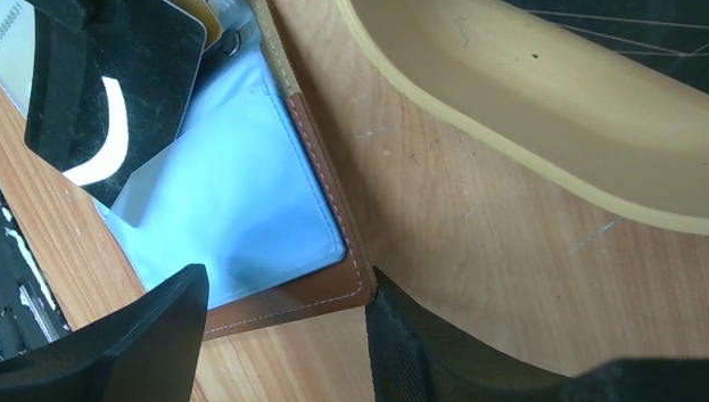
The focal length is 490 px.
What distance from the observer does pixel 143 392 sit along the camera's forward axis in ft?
0.28

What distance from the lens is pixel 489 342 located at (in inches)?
5.74

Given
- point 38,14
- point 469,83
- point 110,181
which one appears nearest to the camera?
point 469,83

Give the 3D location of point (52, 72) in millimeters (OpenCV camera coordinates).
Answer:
(-95, -40, 144)

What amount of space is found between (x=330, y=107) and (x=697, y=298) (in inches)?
3.99

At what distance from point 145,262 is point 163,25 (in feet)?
0.28

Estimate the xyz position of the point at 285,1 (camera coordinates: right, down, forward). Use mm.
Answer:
(-19, -54, 132)

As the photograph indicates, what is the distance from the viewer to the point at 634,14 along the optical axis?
0.10 m

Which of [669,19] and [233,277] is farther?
[233,277]

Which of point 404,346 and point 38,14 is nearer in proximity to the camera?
point 404,346

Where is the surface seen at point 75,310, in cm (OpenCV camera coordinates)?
(-13.1, 5.1, 21.5)

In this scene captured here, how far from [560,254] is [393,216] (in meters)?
0.04

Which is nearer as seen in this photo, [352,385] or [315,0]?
[315,0]

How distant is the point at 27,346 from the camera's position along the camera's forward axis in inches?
9.56

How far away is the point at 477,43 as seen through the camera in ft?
0.38

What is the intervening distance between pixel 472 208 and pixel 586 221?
0.088 feet

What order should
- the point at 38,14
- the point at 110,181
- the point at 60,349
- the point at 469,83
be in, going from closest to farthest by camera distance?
the point at 60,349 < the point at 469,83 < the point at 38,14 < the point at 110,181

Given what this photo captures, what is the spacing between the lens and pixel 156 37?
126 mm

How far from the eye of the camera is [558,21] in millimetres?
104

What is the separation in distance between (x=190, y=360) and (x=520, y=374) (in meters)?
0.08

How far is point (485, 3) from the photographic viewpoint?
0.372 feet

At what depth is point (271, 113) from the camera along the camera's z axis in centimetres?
13.0

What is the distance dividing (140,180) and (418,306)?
101 millimetres
